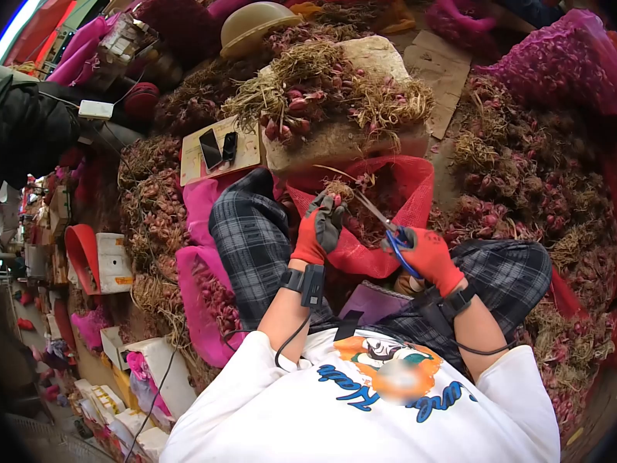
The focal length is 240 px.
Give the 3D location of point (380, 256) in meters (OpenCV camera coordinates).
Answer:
(0.154, 0.054, 0.490)

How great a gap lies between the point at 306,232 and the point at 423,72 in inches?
36.54

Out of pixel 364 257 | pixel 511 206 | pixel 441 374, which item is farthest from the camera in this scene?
pixel 511 206

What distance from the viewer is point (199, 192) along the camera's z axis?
30.51 inches

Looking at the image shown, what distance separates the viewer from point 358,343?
0.32 meters

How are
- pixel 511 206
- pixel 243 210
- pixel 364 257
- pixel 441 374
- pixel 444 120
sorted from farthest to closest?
pixel 444 120 > pixel 511 206 > pixel 364 257 > pixel 243 210 > pixel 441 374

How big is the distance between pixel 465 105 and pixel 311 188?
0.76 meters

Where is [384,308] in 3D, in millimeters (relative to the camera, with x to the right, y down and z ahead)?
(180, 186, 525)

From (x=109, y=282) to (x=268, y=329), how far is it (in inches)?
53.07

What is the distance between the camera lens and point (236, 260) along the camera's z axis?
16.58 inches

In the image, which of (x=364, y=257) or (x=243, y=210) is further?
(x=364, y=257)

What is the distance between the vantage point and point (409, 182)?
553 millimetres

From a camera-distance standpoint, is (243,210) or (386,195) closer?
(243,210)

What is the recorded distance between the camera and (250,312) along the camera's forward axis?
1.423 ft

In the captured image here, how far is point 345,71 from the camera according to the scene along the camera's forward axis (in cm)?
50.5

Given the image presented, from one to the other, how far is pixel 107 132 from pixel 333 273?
50.54 inches

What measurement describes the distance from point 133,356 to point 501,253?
4.896 feet

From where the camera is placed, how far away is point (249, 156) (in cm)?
77.9

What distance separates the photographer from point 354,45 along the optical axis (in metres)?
0.54

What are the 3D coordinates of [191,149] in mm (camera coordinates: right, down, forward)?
(-492, -341, 863)

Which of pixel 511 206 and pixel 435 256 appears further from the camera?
pixel 511 206

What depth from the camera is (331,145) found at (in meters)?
0.57

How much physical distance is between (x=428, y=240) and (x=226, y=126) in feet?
2.67
